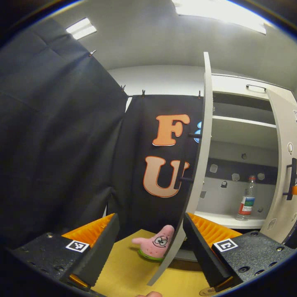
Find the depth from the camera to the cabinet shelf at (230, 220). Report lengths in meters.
0.375 m
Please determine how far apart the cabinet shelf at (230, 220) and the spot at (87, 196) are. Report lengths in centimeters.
78.6 cm
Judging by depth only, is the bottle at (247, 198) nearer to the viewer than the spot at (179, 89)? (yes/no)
Yes
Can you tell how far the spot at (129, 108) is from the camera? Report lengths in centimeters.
116.2 cm
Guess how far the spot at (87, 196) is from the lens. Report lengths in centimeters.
71.2 cm
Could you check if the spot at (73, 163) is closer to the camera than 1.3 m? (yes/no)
Yes
